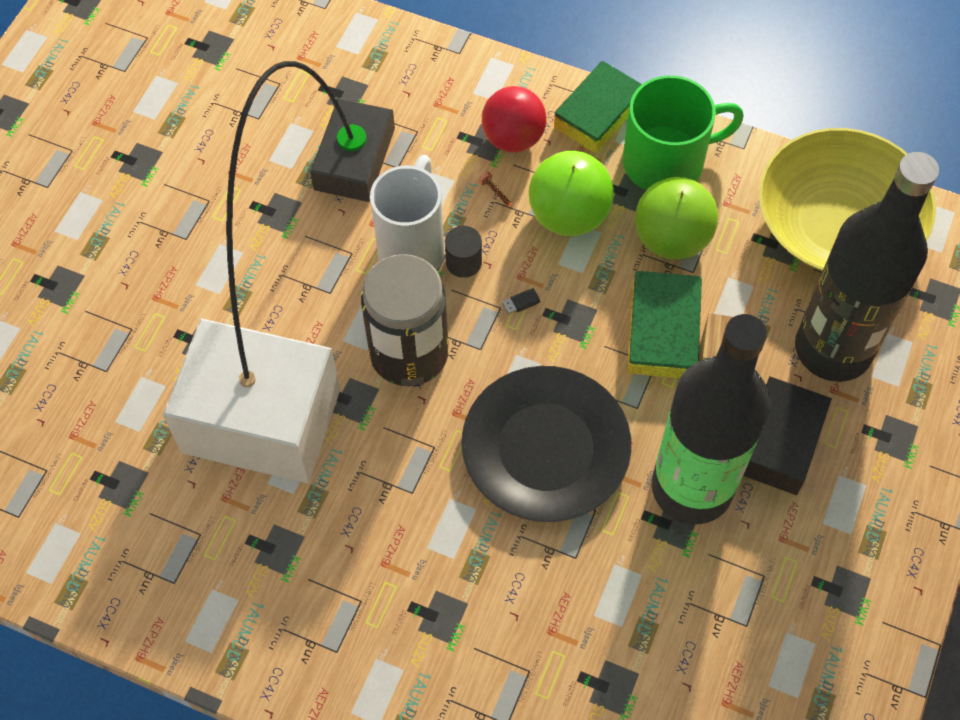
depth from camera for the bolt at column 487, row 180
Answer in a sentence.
The bolt at column 487, row 180 lies at roughly 1.44 m from the camera.
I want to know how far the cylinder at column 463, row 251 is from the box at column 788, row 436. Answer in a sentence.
The actual distance between the cylinder at column 463, row 251 and the box at column 788, row 436 is close to 0.35 m.
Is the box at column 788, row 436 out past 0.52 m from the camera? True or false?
true
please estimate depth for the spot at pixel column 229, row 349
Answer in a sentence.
The depth of the spot at pixel column 229, row 349 is 1.27 m.
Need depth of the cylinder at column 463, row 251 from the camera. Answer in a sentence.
The scene depth at the cylinder at column 463, row 251 is 1.37 m.
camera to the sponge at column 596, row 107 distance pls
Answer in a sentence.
From where the picture was taken, the sponge at column 596, row 107 is about 1.46 m away.
